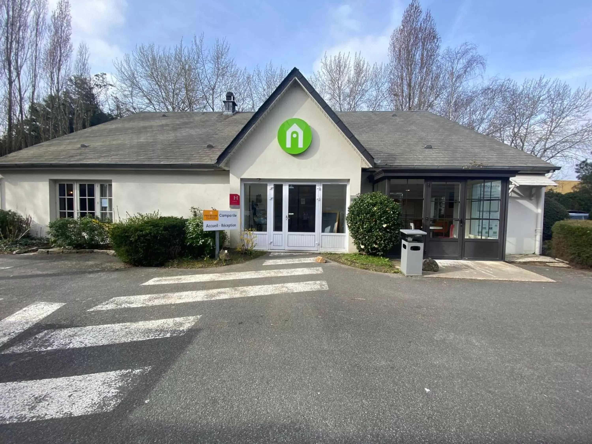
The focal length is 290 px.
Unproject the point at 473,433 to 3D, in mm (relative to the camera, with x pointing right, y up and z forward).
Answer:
(1411, -1682, 2270)

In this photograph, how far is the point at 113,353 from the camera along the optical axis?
349 cm

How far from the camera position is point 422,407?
2562 mm

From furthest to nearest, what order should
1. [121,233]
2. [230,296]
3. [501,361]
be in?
[121,233] > [230,296] > [501,361]

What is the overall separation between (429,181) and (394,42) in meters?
21.3

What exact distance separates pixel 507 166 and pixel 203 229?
971 cm

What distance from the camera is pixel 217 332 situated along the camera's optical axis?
4.06 metres

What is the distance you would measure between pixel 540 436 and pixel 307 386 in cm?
191

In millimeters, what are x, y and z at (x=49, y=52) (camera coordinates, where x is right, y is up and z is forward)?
(-19245, 13228, 22297)

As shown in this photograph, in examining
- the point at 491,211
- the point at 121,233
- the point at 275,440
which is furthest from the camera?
the point at 491,211

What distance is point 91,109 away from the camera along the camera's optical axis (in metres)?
24.1

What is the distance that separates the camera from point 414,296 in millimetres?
5750

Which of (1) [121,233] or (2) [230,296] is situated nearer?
(2) [230,296]

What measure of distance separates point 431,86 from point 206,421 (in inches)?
1078

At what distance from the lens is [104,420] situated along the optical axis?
2.38 metres

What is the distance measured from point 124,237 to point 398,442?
7851mm

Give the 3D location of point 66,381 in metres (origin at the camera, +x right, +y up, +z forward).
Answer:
(-2.34, -1.63, 2.92)

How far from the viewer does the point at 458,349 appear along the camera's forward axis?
3.65 meters

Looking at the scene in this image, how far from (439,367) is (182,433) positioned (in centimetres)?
270

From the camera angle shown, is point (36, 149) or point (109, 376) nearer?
point (109, 376)

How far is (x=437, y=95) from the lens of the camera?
23.6 m

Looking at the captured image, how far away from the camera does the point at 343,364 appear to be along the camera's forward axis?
3260 millimetres

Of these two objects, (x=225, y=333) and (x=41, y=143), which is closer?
(x=225, y=333)
